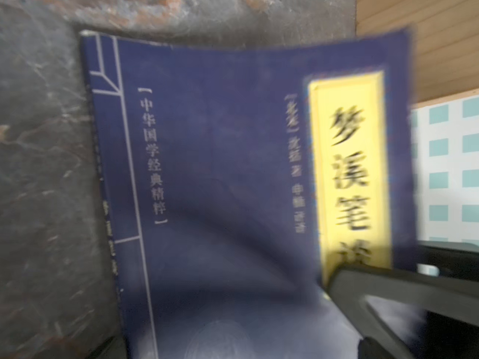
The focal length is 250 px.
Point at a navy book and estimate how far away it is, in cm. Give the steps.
Position in the image: (255, 158)
Edge pixels: (108, 237), (415, 230)
Size in pixels = sqrt((415 - 108)^2 + (237 - 230)^2) = 307 px
Actual size: about 13.2 cm
Distance from the camera = focal length * actual size / size in pixels = 250 * 13.2 / 307 = 10.7 cm
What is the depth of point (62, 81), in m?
0.08
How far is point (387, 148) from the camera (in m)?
0.11
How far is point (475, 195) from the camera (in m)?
0.45
